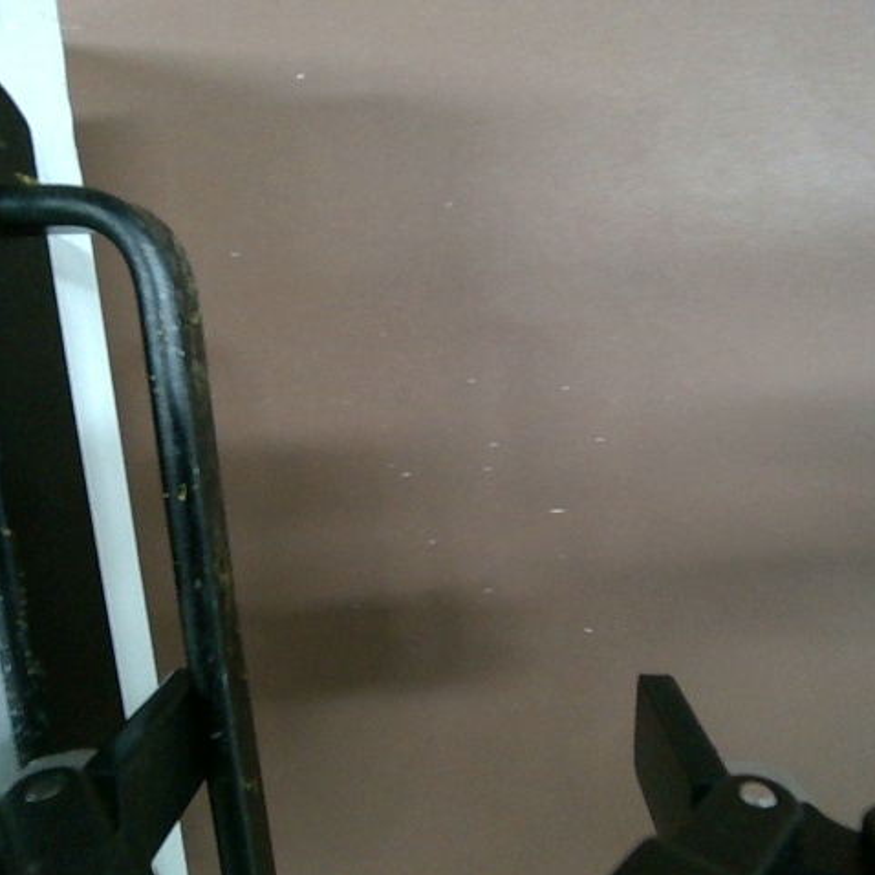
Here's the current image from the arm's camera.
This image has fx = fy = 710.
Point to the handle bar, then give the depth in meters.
(182, 458), 0.129 m
